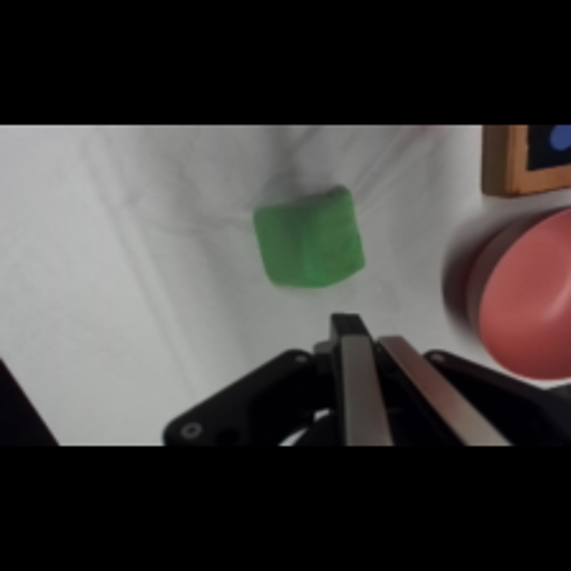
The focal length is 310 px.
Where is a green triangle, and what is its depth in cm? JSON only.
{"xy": [309, 238], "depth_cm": 27.4}
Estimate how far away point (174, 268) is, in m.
0.326
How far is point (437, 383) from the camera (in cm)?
8.9
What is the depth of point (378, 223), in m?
0.318
